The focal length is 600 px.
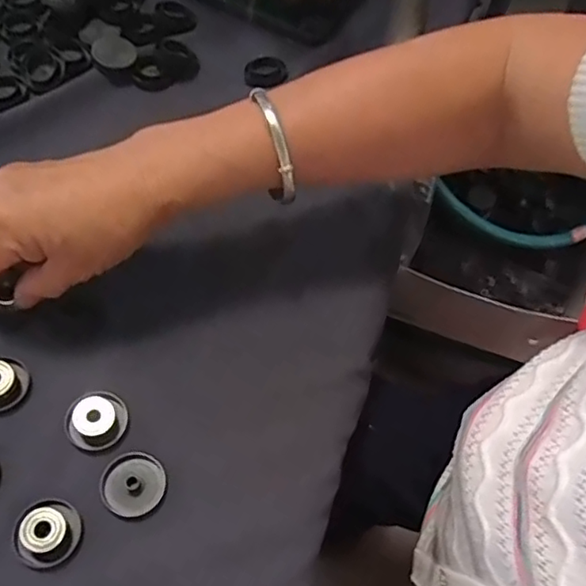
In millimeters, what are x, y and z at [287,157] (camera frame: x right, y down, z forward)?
(-3, -70, 321)

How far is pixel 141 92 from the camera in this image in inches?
18.63

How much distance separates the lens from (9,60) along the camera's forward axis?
47.5 centimetres

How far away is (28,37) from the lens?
490 mm

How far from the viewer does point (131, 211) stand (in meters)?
0.310

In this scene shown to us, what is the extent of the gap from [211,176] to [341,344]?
0.419ft

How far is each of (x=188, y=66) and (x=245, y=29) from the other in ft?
0.223

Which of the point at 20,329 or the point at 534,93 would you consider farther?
the point at 20,329

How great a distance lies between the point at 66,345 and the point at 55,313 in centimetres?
2.2

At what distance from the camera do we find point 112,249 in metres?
0.319

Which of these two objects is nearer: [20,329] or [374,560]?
[20,329]

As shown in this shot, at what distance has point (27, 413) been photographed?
0.333m

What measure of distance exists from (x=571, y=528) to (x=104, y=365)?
253 mm

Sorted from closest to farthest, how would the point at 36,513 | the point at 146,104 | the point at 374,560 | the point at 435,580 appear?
the point at 36,513, the point at 435,580, the point at 146,104, the point at 374,560

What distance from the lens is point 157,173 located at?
1.025 ft

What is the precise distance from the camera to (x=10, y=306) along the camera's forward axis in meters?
0.356

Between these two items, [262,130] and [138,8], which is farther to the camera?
[138,8]

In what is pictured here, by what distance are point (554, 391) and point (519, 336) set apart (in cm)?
51.9

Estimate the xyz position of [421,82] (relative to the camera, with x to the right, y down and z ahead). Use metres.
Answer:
(0.066, -0.107, 0.321)

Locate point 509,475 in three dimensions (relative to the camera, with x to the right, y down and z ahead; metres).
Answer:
(0.094, 0.079, 0.256)

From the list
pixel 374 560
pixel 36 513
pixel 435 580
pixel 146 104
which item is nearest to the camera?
pixel 36 513

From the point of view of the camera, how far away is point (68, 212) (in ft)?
0.996

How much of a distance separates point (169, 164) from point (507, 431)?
211 mm
